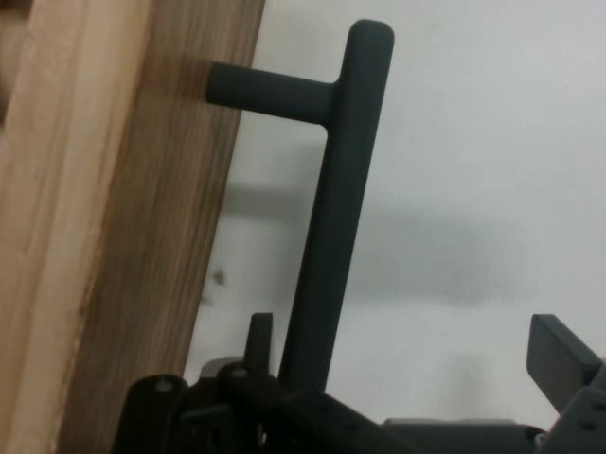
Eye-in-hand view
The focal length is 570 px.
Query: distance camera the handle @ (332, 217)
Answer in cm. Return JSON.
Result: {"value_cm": 15.8}
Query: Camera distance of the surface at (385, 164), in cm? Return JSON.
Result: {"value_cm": 25.4}
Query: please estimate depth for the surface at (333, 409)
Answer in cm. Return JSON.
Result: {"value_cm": 10.6}
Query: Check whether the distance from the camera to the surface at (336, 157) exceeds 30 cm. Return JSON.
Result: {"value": false}
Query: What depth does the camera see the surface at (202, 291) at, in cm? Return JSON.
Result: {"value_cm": 25.0}
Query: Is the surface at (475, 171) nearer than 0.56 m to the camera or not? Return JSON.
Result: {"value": true}
